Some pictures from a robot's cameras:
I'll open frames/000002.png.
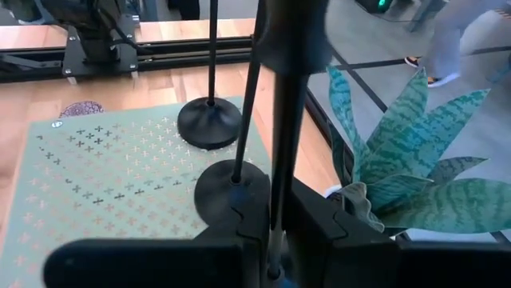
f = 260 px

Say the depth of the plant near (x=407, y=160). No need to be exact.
~232 mm
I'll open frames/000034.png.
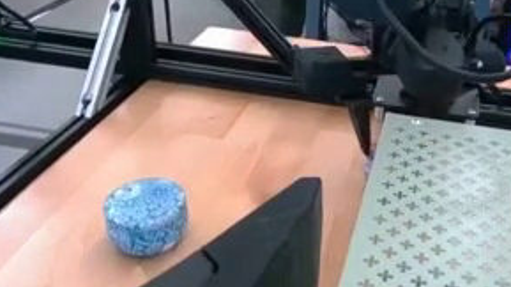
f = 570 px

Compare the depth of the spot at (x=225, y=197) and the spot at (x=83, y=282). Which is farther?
the spot at (x=225, y=197)
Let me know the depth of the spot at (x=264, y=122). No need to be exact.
~654 mm
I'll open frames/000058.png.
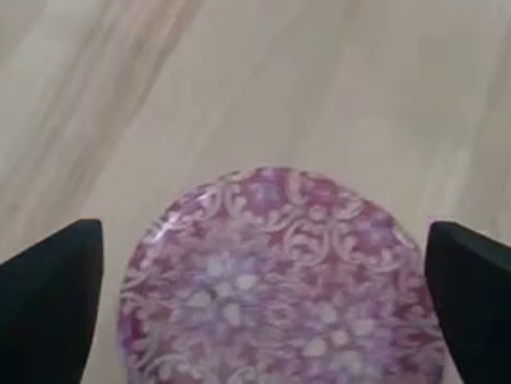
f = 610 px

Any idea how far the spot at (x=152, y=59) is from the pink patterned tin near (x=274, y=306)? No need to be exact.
~102 mm
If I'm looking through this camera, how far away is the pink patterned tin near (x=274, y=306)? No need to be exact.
~107 mm
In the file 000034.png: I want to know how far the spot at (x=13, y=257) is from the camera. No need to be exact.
~493 mm
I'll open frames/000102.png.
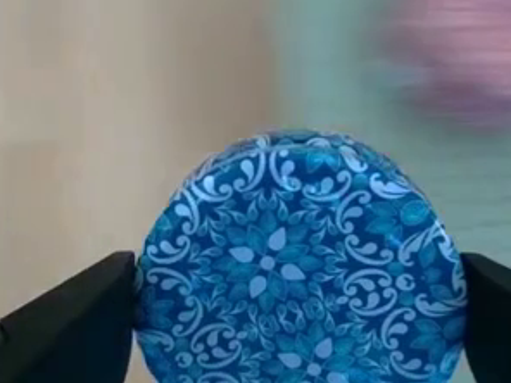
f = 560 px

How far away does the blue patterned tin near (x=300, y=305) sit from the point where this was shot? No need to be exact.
~98 mm
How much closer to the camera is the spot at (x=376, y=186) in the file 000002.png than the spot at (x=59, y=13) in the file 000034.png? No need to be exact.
2975 mm
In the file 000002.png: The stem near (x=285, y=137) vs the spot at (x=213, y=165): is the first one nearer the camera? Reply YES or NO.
YES
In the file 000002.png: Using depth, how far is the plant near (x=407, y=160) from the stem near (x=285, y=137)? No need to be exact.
~207 mm
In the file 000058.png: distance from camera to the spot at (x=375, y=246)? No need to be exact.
~113 mm
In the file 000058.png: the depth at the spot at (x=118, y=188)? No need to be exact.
~163 mm
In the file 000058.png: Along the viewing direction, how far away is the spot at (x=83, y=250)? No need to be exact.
~92 mm
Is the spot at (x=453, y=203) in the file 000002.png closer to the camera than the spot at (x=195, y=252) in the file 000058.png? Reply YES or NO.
NO
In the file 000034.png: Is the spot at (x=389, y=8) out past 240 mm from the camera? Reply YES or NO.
YES
